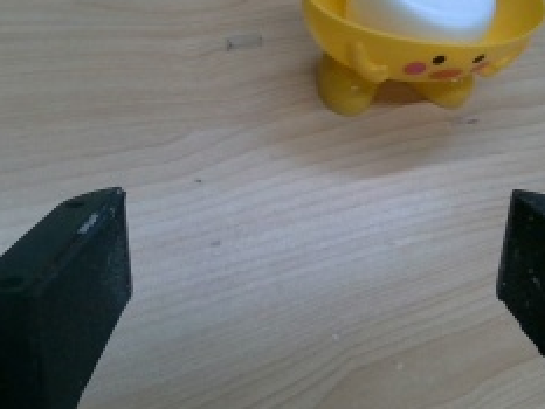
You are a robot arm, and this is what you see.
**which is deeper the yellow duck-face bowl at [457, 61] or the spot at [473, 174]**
The spot at [473, 174]

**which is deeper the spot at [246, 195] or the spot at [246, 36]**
The spot at [246, 36]

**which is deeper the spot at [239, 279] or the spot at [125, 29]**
The spot at [125, 29]

